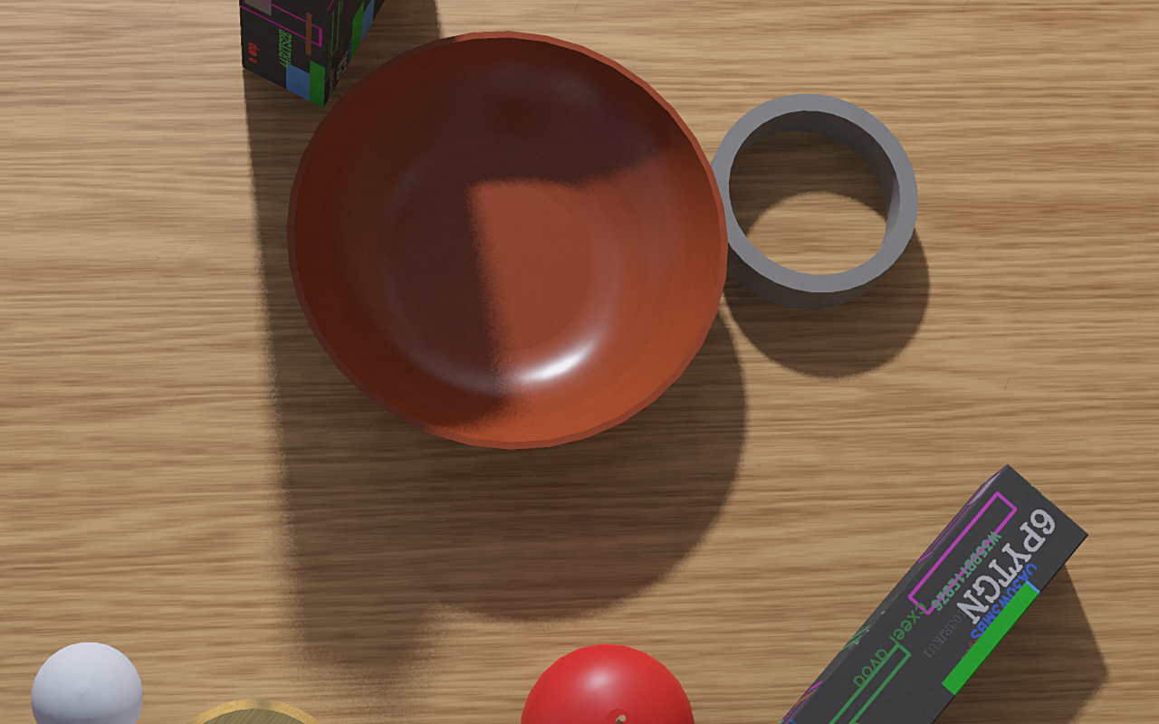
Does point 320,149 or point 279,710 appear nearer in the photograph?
point 279,710

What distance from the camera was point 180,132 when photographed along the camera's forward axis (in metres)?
0.980

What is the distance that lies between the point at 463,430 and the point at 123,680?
167mm

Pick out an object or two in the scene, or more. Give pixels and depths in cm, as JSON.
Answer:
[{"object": "bowl", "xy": [507, 240], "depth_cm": 98.0}, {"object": "ball", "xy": [87, 687], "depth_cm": 86.6}]

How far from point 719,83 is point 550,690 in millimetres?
298

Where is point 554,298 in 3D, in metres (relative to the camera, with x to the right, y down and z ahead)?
(-0.011, -0.027, 0.975)

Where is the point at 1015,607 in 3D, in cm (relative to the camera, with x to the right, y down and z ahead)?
(17.8, 10.1, 92.7)

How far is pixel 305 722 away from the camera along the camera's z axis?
0.807 meters

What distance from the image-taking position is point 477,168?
987 mm

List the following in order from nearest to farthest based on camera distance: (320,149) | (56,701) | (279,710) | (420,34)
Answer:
1. (279,710)
2. (56,701)
3. (320,149)
4. (420,34)

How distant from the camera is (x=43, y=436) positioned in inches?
36.81

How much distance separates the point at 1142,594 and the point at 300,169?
15.81 inches

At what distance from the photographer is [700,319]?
3.091 feet

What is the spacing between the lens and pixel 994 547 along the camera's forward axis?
933mm

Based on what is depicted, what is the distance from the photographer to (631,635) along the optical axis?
942 millimetres

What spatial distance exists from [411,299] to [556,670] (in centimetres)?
17.9

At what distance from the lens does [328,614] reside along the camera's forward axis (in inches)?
36.56
